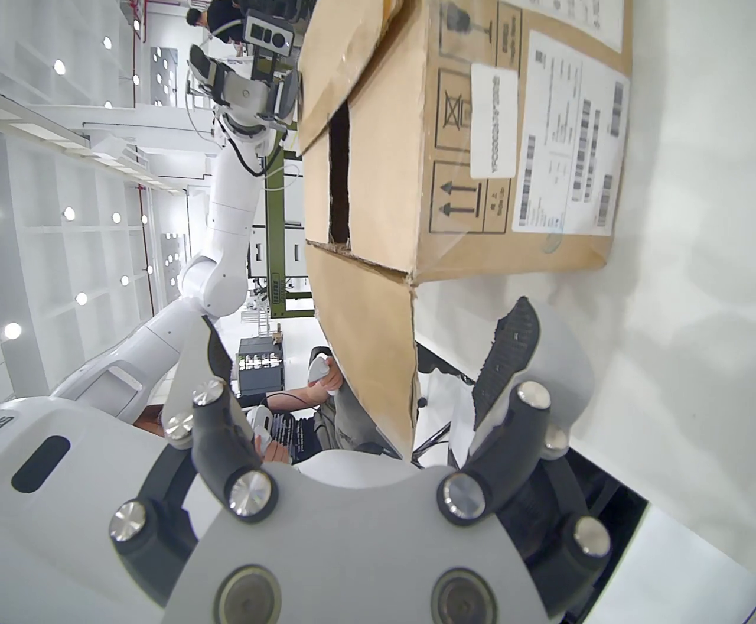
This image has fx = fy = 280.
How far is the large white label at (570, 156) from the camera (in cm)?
15.5
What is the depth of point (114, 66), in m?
4.902
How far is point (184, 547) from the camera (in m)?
0.059
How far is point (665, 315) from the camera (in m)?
0.162
